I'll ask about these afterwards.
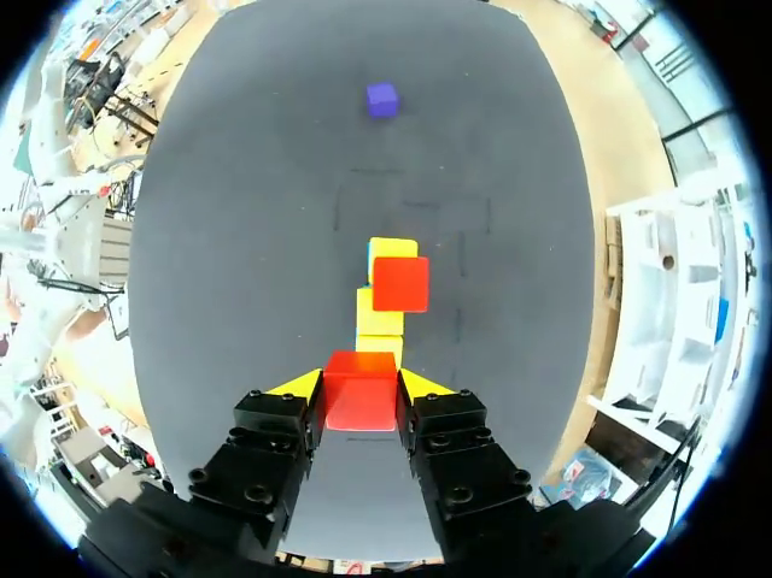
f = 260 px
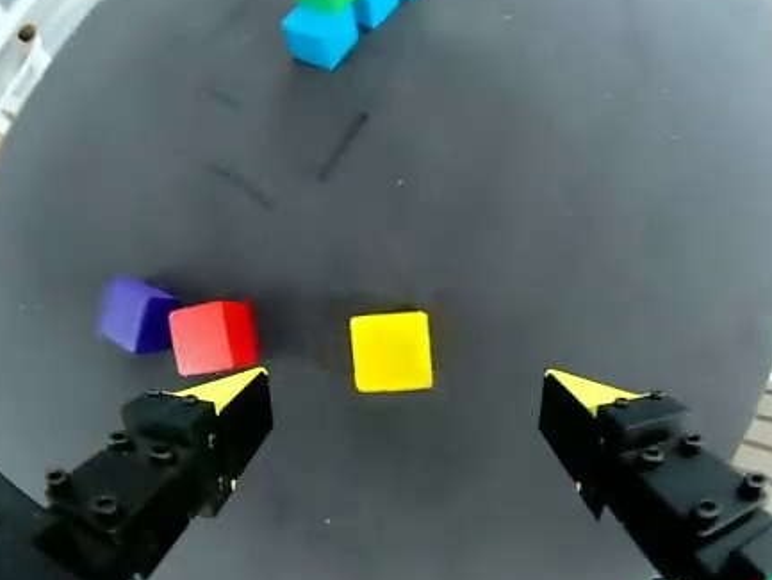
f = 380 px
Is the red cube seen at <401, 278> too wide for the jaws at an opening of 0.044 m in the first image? No.
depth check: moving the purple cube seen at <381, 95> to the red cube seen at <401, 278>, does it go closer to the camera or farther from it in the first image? Closer.
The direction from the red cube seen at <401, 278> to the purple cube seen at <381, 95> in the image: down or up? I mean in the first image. Up.
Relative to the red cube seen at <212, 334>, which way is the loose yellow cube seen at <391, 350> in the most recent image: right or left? Right.
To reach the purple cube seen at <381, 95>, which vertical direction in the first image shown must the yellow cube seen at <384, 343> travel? Up.
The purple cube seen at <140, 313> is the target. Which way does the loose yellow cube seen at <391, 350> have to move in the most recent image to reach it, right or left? Left.
